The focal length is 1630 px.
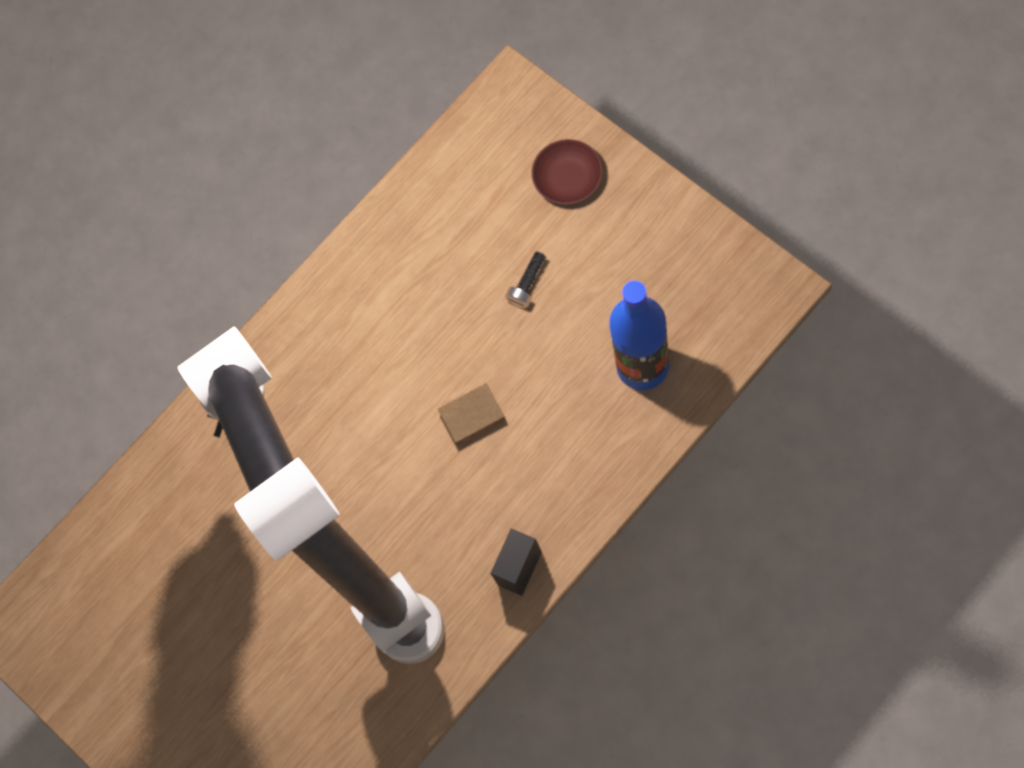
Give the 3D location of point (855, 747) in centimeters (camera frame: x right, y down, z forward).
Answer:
(62.0, 65.6, 294.0)

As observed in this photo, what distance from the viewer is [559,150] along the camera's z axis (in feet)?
8.056

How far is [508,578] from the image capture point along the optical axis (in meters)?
2.189

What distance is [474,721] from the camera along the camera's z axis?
9.940ft

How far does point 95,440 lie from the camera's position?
3.282 meters

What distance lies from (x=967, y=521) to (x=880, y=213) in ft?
2.098

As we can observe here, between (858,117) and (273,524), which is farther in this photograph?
(858,117)

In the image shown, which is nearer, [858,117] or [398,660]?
[398,660]

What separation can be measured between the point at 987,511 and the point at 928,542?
12.5cm

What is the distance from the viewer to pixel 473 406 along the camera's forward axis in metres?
2.338

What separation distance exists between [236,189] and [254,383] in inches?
66.15

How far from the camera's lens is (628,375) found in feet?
7.512

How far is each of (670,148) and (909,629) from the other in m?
1.073

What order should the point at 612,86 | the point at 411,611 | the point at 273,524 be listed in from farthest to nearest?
the point at 612,86, the point at 411,611, the point at 273,524

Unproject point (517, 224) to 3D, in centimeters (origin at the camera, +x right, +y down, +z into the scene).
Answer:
(0.8, -23.9, 244.1)

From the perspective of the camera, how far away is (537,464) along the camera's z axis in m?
2.325

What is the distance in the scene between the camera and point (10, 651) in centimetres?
232.9
